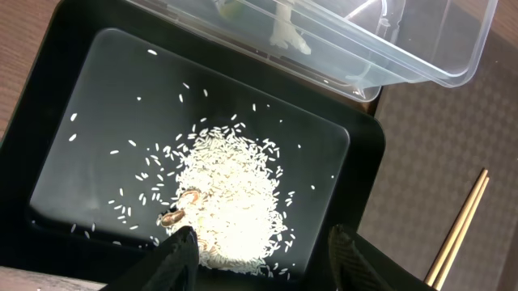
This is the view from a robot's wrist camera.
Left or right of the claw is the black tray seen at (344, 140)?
right
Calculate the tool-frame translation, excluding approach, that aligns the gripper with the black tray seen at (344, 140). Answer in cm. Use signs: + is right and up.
[8.6, -4.2]
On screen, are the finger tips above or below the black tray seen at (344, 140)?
below
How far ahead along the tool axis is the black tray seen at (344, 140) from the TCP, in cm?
17.6
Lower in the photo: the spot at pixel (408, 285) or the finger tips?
the spot at pixel (408, 285)
